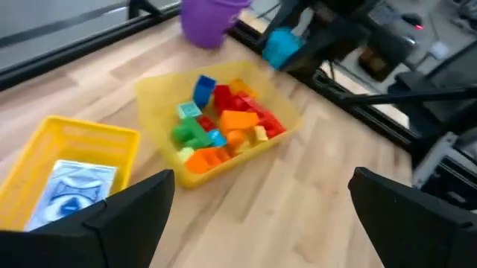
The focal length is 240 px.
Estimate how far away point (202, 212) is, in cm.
35.4
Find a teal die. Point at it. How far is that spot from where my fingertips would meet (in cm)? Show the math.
Where the fingertips would meet: at (263, 178), depth: about 11.0 cm
Teal die: at (188, 109), depth: about 42.6 cm
Forward = object depth - fingertip depth = 42.6 - 11.0 = 31.6 cm
Right of the fingertips: about -10.3 cm
Down from the fingertips: about -6.7 cm
Straight-line distance = sqrt(forward^2 + right^2 + down^2) = sqrt(31.6^2 + (-10.3)^2 + (-6.7)^2) = 33.9 cm
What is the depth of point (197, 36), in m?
0.553
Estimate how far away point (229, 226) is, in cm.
35.7
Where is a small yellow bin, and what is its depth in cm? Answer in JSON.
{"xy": [165, 91], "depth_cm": 42.6}
